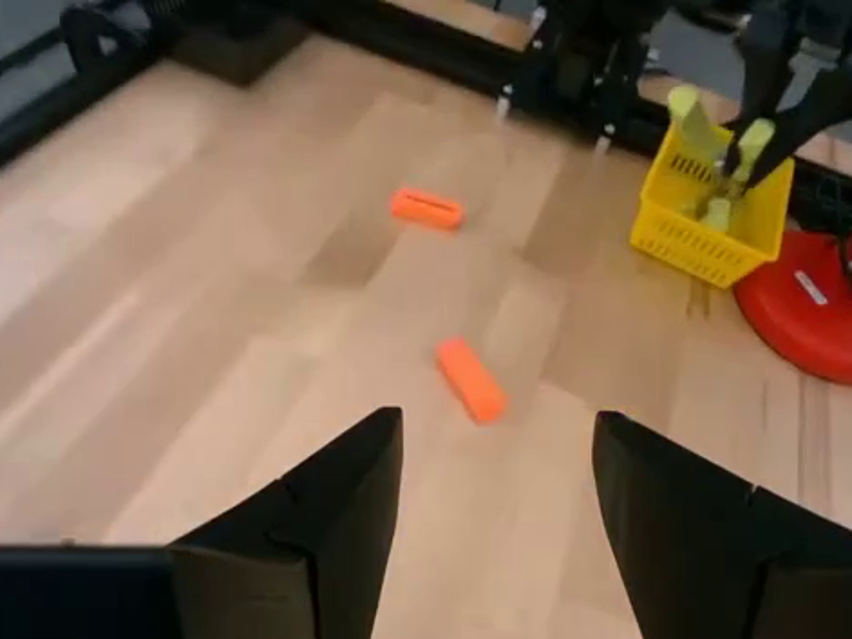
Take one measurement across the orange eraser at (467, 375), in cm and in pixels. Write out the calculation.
Physical size ≈ 6.2 cm
Endpoints: (445, 343), (497, 417)
Apparent size = √((497 − 445)² + (417 − 343)²) = 90 px
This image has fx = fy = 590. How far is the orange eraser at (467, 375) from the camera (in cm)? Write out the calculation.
Depth = focal length × physical size ÷ apparent size = 590 × 6.2 ÷ 90 = 40.6 cm
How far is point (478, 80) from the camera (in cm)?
60.3
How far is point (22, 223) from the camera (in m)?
0.41
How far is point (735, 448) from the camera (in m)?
0.41
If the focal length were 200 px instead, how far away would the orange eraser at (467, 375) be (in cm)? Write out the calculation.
Depth = focal length × physical size ÷ apparent size = 200 × 6.2 ÷ 90 = 13.8 cm
